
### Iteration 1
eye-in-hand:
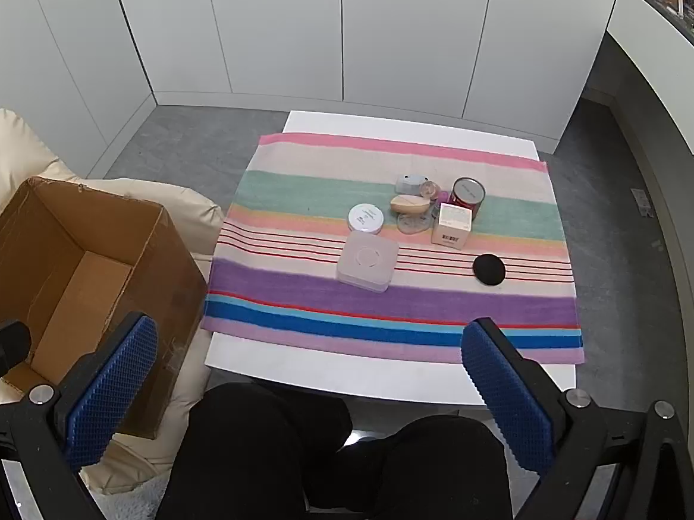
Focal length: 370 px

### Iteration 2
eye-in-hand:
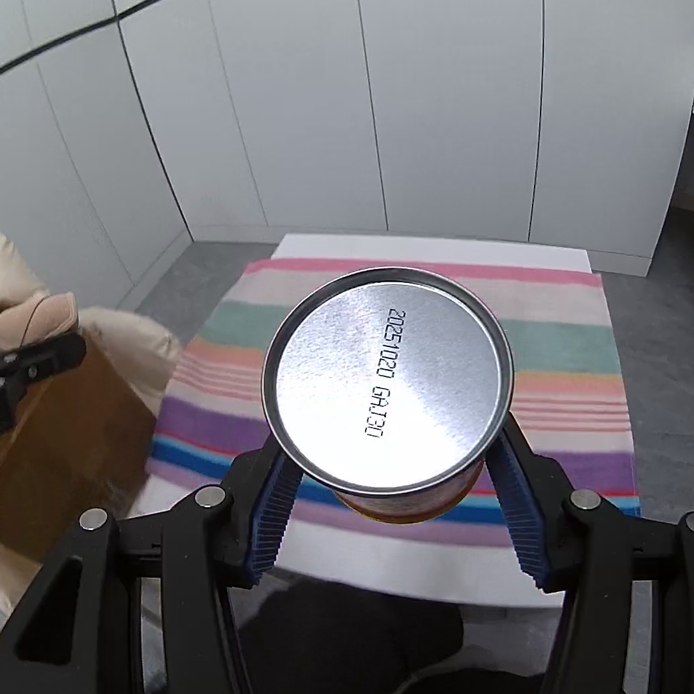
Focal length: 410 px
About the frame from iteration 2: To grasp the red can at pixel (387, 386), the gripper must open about 5.2 centimeters.
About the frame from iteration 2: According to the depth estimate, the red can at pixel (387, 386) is 8.4 centimeters from the camera.
